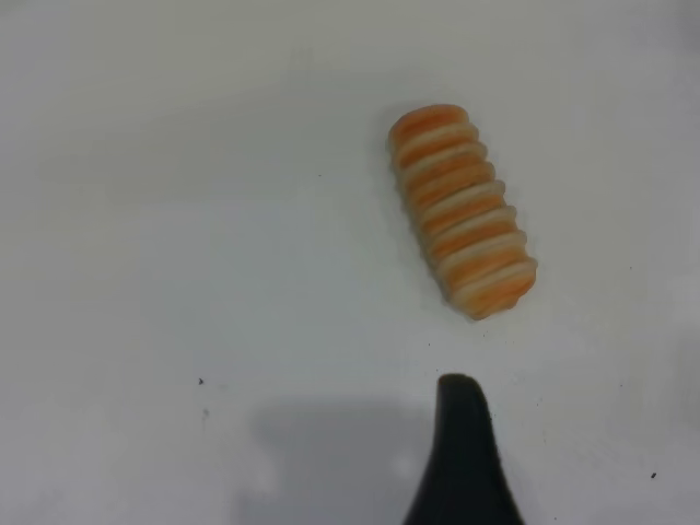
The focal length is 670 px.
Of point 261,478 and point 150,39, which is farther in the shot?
point 150,39

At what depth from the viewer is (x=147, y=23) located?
512mm

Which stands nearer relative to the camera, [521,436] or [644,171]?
[521,436]

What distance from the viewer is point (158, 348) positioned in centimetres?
45.2

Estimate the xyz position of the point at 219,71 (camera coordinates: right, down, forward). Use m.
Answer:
(-0.103, -0.148, 0.502)

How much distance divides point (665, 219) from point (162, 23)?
394 mm

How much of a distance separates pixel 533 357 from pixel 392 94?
0.215 m

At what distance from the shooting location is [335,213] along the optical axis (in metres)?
0.475

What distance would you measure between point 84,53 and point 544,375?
15.99 inches

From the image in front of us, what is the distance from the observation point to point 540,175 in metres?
0.480

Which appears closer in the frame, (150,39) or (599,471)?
(599,471)

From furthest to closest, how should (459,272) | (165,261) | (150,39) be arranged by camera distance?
(150,39) → (165,261) → (459,272)

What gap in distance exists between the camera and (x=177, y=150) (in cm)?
48.7

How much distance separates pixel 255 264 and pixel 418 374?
0.444 ft

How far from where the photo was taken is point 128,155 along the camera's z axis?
486mm

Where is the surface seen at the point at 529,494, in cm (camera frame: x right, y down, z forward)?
(10.9, 14.2, 42.7)

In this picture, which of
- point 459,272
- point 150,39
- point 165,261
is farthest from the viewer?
point 150,39

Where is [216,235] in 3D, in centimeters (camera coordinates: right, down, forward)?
(-9.9, -2.5, 47.1)

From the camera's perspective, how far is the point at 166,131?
490mm

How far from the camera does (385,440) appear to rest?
435mm

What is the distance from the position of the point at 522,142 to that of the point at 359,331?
182 mm

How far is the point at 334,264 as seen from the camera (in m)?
0.466

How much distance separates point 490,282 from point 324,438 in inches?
5.78
